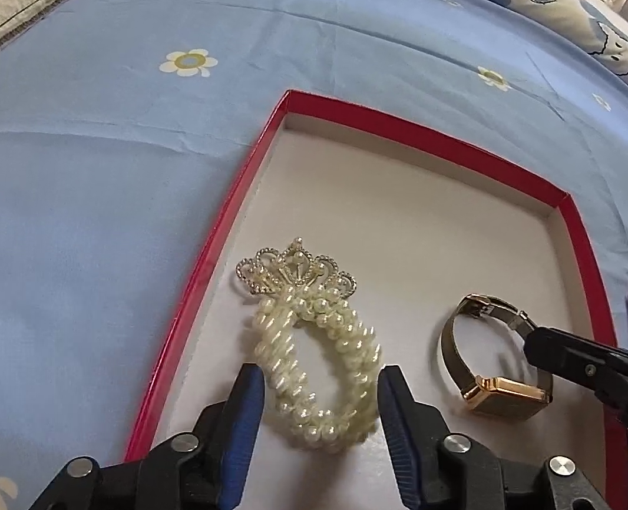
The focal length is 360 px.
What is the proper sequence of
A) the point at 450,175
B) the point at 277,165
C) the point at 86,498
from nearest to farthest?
the point at 86,498, the point at 277,165, the point at 450,175

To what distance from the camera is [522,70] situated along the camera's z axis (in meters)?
0.392

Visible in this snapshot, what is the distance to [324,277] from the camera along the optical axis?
0.519ft

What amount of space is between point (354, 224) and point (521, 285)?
105mm

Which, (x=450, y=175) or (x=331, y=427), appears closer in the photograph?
(x=331, y=427)

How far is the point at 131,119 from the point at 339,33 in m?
0.229

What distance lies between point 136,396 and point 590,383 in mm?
188

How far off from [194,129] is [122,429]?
17.1 cm

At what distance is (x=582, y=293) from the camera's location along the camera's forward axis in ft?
0.594

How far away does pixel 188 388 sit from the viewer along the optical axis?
12.4cm

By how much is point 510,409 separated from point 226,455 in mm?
125

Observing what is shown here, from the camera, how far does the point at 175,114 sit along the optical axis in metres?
0.212

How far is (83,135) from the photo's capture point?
0.190m

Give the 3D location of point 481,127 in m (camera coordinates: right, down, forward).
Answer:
(0.142, -0.112, 0.276)

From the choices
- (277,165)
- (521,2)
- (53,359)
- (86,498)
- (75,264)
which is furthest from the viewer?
(521,2)

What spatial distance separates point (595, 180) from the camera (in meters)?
0.286

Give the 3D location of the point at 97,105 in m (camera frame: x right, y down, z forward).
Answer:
(-0.152, -0.108, 0.208)

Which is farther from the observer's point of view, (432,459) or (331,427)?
(331,427)

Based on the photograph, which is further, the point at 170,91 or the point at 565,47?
the point at 565,47

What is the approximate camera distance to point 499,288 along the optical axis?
0.183 meters

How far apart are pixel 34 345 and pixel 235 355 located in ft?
0.296

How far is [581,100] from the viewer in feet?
1.355

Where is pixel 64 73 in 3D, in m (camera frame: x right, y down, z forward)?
(-0.211, -0.159, 0.227)
